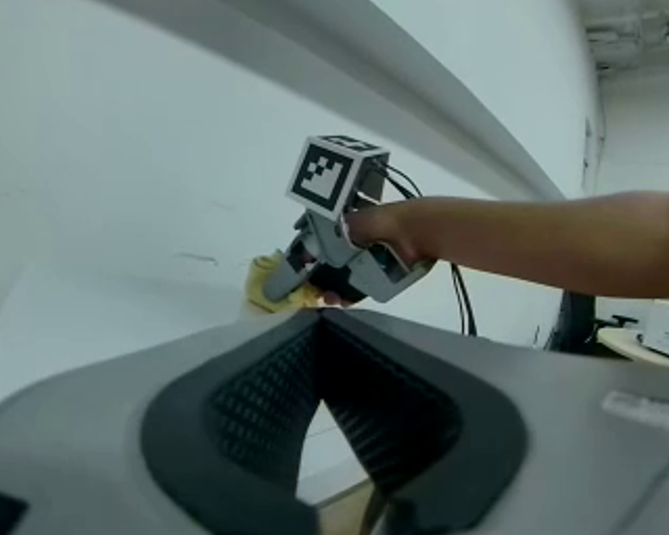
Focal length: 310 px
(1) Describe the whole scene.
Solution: A camera looks out over a grey gripper with dark textured fingers in a room with pale walls. Ahead, a person's arm reaches in from the right, holding a second grey device topped with a marker cube, next to something yellow. Part of a table and some dark items are visible at the far right.
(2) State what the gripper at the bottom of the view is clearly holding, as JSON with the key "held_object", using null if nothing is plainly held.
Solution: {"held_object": null}
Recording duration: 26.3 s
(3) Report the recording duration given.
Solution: The recording duration is 26.3 s.
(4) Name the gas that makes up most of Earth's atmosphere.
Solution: Nitrogen
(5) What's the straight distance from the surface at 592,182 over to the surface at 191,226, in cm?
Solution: 335.2 centimeters or so.
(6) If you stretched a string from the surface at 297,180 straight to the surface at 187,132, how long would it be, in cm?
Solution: They're about 28.5 centimeters apart.
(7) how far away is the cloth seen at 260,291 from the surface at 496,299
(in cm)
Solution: Straight line: 150.0 centimeters.
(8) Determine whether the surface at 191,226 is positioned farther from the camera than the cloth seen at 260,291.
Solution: yes
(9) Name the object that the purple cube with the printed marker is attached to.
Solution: The cube is white and black, not purple; it's on a grey handheld gripper.
